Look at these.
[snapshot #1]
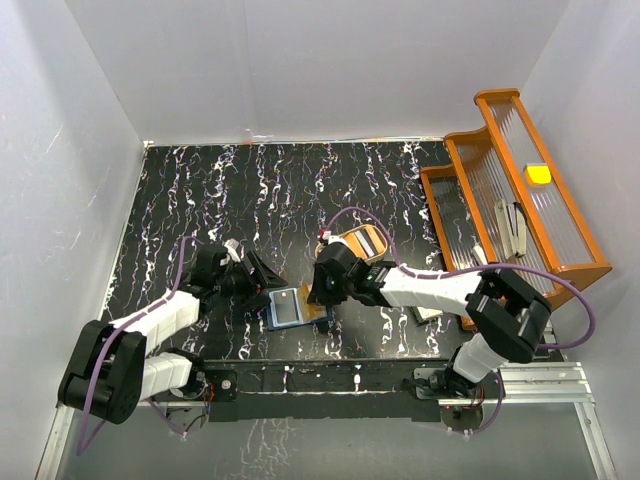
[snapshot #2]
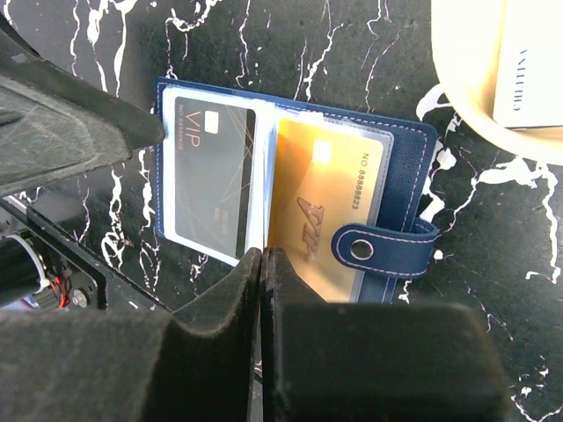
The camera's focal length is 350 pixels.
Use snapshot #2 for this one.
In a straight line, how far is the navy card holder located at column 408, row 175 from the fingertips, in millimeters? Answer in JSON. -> {"answer_mm": 71}
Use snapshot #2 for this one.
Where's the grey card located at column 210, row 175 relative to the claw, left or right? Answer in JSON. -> {"answer": "left"}
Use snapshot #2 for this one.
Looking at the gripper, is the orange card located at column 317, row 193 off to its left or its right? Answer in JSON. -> {"answer": "right"}
